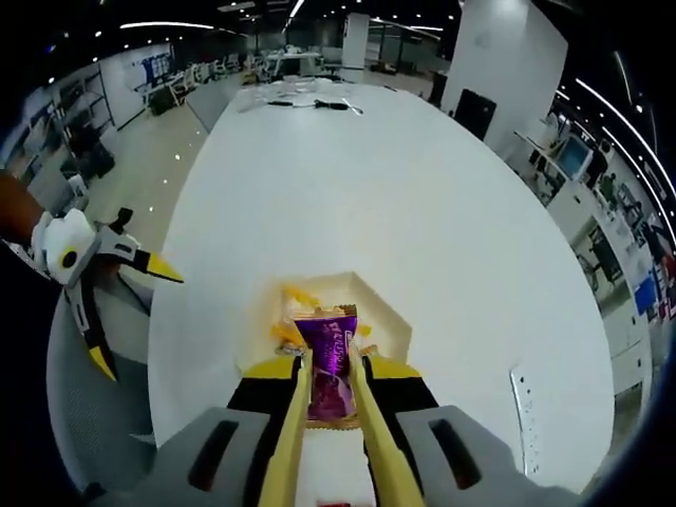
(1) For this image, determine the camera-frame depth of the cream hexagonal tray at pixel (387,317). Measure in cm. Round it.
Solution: It's about 29 cm away.
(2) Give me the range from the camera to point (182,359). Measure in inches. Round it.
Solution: 10 in, roughly.
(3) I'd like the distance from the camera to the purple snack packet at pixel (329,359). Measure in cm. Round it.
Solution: That's 12 cm.
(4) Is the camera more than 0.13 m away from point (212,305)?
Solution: Yes
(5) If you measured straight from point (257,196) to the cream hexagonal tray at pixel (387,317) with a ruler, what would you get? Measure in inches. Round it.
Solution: Approximately 13 in.
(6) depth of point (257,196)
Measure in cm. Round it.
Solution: Looks like 43 cm.
